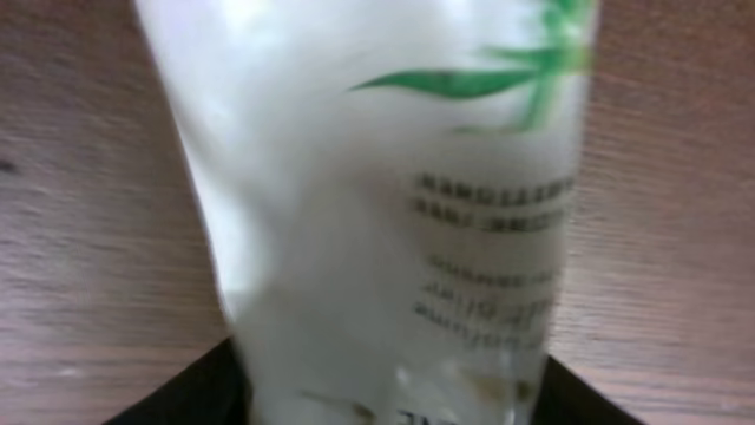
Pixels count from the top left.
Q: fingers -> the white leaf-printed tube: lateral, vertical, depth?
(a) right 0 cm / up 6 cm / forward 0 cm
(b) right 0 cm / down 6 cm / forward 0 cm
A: a
